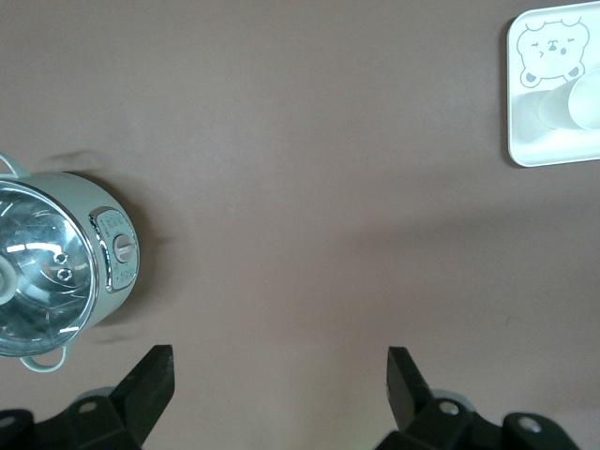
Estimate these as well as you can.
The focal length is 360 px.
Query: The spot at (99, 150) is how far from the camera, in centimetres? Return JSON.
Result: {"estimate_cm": 57.1}
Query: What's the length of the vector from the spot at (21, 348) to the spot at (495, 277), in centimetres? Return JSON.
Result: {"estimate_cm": 71.5}
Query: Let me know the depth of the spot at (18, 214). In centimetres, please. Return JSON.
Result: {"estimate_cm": 50.6}
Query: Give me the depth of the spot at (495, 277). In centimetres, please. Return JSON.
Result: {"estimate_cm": 59.6}
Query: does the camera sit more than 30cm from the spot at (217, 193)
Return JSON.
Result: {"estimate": true}
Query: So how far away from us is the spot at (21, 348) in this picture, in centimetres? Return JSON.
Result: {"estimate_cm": 49.3}
